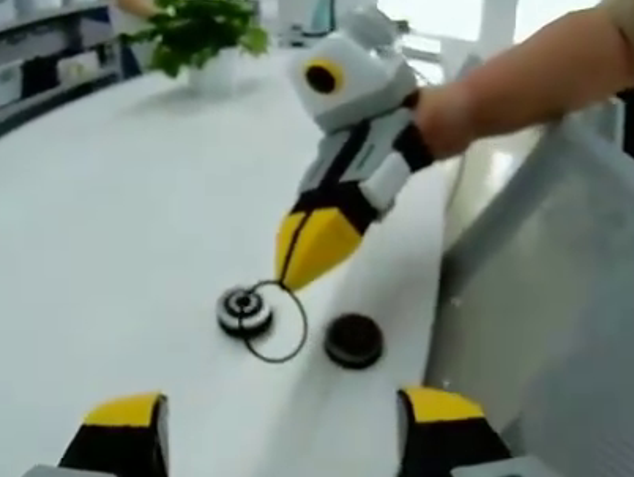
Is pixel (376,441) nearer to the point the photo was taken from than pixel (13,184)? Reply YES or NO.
YES
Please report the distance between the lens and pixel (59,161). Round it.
approximately 0.49 m
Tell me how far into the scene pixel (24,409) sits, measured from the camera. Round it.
approximately 0.16 m
